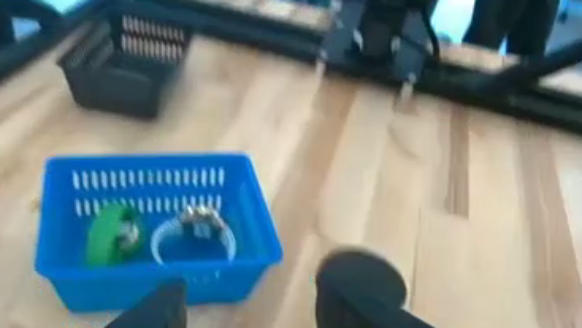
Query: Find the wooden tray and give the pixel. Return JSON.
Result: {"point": null}
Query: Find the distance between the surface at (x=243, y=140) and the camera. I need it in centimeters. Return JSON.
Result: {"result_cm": 52.0}
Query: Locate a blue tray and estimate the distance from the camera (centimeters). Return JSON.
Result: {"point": [153, 230], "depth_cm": 39.3}
